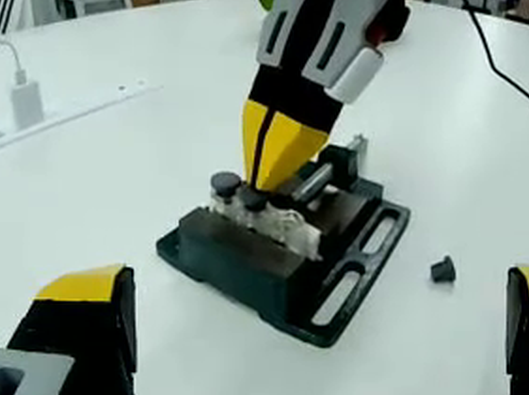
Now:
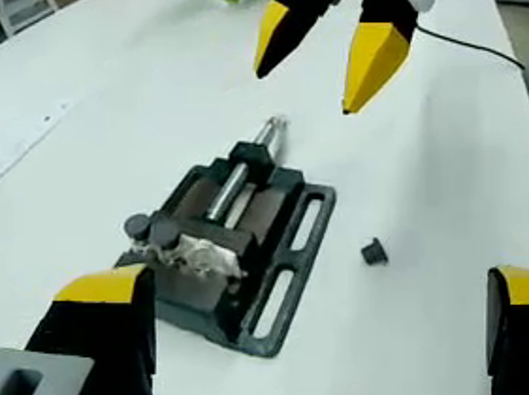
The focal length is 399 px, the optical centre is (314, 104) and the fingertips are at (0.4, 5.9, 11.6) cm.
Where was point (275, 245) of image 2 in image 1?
[350, 243]
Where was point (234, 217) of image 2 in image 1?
[314, 207]
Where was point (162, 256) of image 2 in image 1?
[241, 218]
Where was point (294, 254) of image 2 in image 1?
[365, 257]
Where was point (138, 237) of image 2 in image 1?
[221, 194]
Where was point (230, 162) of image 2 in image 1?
[317, 162]
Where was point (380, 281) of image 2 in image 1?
[445, 298]
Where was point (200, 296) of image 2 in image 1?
[275, 263]
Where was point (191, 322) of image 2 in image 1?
[254, 293]
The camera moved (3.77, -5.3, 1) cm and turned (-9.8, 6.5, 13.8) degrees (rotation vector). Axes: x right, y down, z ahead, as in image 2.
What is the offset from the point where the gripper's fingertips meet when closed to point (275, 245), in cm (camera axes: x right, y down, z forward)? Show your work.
Same point in image 1: (350, 243)
Lens distortion: small
Corrected for the turn = (350, 243) rotated by (9.8, -6.5, -13.8) degrees = (327, 163)
Shift in y = 163 - 245 = -82 px
Pixels from centre = 163 - 104 = 59 px
Depth = (focal length * move down - pixels from centre * move ahead) / shift = (399 * (-5.3) - 59 * 1) / (-82) = (-2114.7 - 59) / (-82) = -2173.7 / (-82) = 26.5 cm
Right of the camera ≈ -2.7 cm
Down from the camera ≈ 9.8 cm
Offset = (right, down, depth) - fingertips = (-2.7, 9.8, 26.5) - (0.4, 5.9, 11.6) = (-3.1, 3.9, 14.9) cm
Between the fingers? no
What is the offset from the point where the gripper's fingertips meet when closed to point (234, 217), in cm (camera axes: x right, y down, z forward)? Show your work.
Same point in image 1: (314, 207)
Lens distortion: small
Corrected for the turn = (314, 207) rotated by (9.8, -6.5, -13.8) degrees = (285, 140)
Shift in y = 140 - 217 = -77 px
Pixels from centre = 140 - 104 = 36 px
Depth = (focal length * move down - pixels from centre * move ahead) / shift = (399 * (-5.3) - 36 * 1) / (-77) = (-2114.7 - 36) / (-77) = -2150.7 / (-77) = 27.9 cm
Right of the camera ≈ -5.8 cm
Down from the camera ≈ 8.2 cm
Offset = (right, down, depth) - fingertips = (-5.8, 8.2, 27.9) - (0.4, 5.9, 11.6) = (-6.2, 2.3, 16.3) cm
Between the fingers? no
